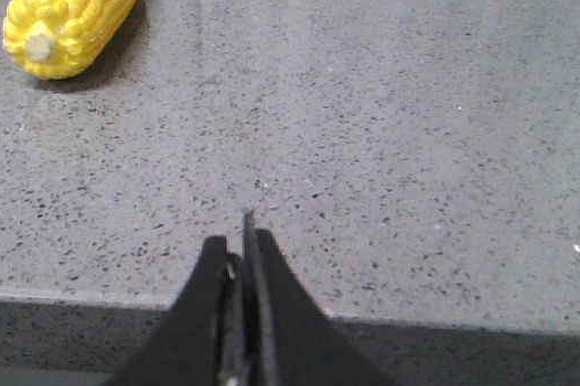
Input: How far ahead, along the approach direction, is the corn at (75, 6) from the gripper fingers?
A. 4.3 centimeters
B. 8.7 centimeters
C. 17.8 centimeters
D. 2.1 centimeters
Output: C
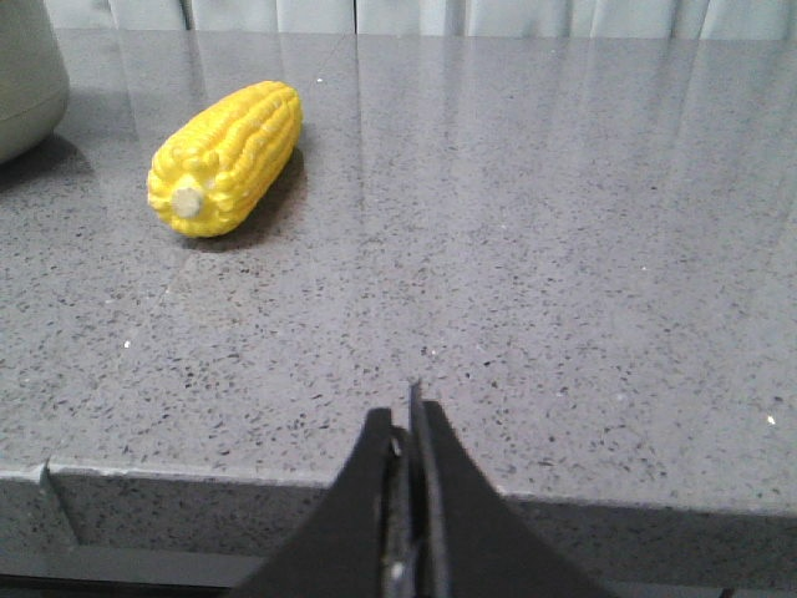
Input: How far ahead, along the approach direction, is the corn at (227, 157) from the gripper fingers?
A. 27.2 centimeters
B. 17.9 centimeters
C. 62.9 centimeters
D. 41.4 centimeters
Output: B
